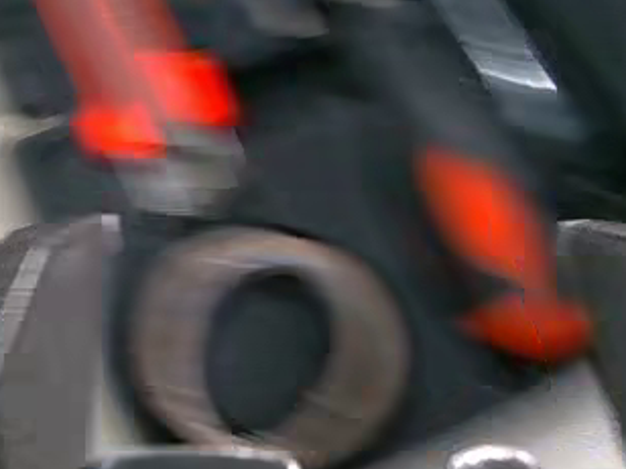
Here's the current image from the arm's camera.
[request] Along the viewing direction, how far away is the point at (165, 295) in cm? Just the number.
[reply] 17.7
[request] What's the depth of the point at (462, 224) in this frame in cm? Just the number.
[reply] 18.2
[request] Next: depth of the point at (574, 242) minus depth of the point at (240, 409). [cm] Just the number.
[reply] -6.9
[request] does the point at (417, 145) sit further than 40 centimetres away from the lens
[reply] No.
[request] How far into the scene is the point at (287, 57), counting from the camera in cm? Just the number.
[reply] 20.1
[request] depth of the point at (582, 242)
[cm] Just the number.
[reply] 10.2
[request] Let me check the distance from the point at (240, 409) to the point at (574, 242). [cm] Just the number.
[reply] 9.2
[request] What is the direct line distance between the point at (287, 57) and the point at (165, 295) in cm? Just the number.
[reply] 6.8
